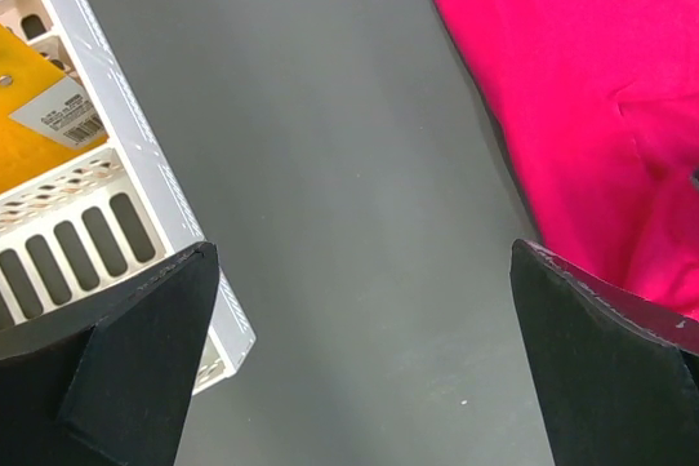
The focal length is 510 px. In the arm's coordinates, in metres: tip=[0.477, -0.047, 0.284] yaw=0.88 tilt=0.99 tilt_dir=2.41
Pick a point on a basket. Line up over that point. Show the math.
Basket: at (134, 176)
Where the gripper would land: (349, 252)
Gap right in the picture ≈ -0.135 m
Gap up in the picture ≈ 0.048 m
Picture right, in the arm's axes = (cos(yaw), sin(yaw)) = (cos(0.88), sin(0.88)) = (0.637, 0.771)
Picture up, in the arm's axes = (-sin(yaw), cos(yaw)) = (-0.771, 0.637)
Move = gap right × picture right + gap up × picture up = -0.135 × (0.637, 0.771) + 0.048 × (-0.771, 0.637) = (-0.123, -0.074) m
Goal = tip + move = (0.477, -0.047) + (-0.123, -0.074) = (0.354, -0.121) m
Length of the move = √((-0.123)² + (-0.074)²) = 0.144 m
Already lined up (within 0.02 m)? 0.144 ≥ 0.02, so no
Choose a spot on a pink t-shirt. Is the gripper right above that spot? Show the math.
Pink t-shirt: at (584, 72)
Where the gripper would land: (349, 252)
Gap right in the picture ≈ 0.197 m
Gap up in the picture ≈ 0.147 m
Picture right, in the arm's axes = (cos(yaw), sin(yaw)) = (cos(0.88), sin(0.88)) = (0.637, 0.771)
Picture up, in the arm's axes = (-sin(yaw), cos(yaw)) = (-0.771, 0.637)
Move = gap right × picture right + gap up × picture up = 0.197 × (0.637, 0.771) + 0.147 × (-0.771, 0.637) = (0.012, 0.246) m
Goal = tip + move = (0.477, -0.047) + (0.012, 0.246) = (0.489, 0.199) m
Length of the move = √(0.012² + 0.246²) = 0.246 m
Lined up (within 0.02 m)? 0.246 ≥ 0.02, so no
